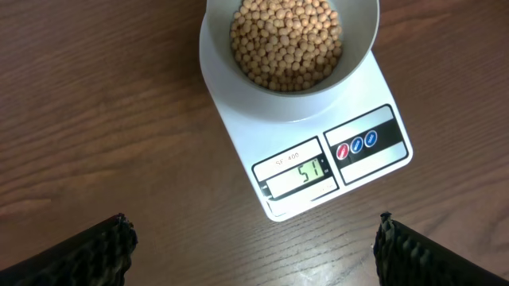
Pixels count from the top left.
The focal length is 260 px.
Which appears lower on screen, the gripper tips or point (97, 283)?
point (97, 283)
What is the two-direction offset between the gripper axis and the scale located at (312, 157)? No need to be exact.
right by 5 centimetres, down by 5 centimetres
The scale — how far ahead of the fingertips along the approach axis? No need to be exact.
14 centimetres
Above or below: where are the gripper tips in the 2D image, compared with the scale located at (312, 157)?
below
